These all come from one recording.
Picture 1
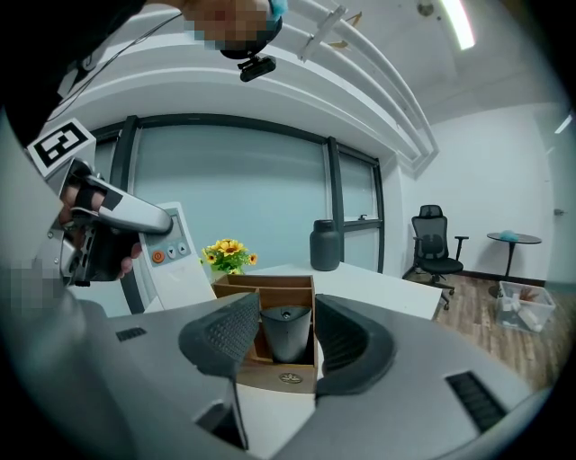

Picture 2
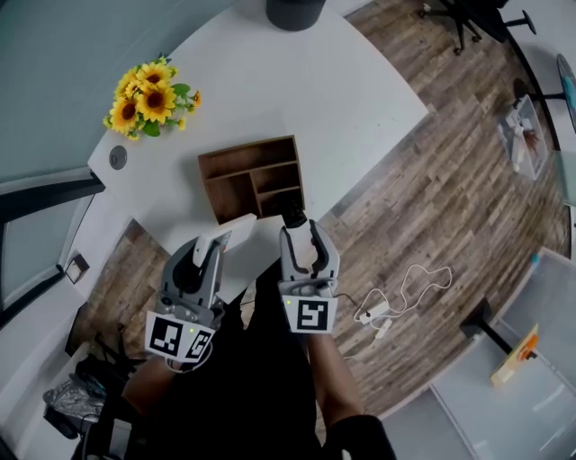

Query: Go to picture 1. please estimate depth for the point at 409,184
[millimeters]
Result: The photo places the point at 409,184 at a depth of 1610 mm.
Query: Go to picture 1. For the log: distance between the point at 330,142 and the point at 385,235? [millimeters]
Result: In the real scene, the point at 330,142 and the point at 385,235 are separated by 1358 mm, point to point.
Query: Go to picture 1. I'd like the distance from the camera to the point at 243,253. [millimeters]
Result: From the lens, the point at 243,253 is about 427 mm away.
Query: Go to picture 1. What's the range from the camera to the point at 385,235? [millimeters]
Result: The point at 385,235 sits 1577 mm from the camera.
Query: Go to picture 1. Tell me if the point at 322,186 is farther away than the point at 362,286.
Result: yep
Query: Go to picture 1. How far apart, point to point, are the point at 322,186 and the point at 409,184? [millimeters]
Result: A straight line from the point at 322,186 to the point at 409,184 would be 1610 mm long.
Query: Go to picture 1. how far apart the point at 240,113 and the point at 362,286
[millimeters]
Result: The distance separating the point at 240,113 and the point at 362,286 is roughly 1255 mm.
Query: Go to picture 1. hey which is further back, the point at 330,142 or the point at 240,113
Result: In terms of distance to the camera, between the point at 330,142 and the point at 240,113 the larger belongs to the point at 330,142.
